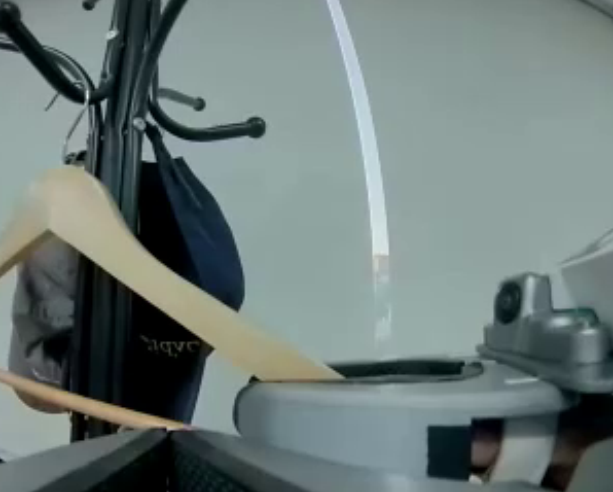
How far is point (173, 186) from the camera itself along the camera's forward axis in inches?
9.32

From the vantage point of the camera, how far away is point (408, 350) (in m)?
0.716

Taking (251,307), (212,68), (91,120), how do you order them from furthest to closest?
(212,68), (251,307), (91,120)

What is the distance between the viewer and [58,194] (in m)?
0.148

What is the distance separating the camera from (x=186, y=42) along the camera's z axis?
80.1cm

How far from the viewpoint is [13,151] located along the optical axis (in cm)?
64.2

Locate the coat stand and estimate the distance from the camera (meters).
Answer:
[124,126], 0.216 meters

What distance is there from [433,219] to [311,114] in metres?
0.381

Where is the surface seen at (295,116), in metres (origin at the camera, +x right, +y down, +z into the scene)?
(-0.014, -0.323, 0.787)

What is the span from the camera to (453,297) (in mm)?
765

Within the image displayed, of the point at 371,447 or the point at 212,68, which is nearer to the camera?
the point at 371,447

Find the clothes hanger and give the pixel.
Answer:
[46,221]

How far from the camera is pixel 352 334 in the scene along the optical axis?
699 millimetres

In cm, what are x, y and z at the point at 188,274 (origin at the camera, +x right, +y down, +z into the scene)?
(-8.6, 2.1, 22.0)

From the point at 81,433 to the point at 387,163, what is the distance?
807mm

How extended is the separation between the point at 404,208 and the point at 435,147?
204 millimetres

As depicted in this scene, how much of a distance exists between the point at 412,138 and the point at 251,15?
0.577 metres

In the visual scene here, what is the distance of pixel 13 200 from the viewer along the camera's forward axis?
2.006 feet

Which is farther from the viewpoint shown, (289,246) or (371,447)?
(289,246)
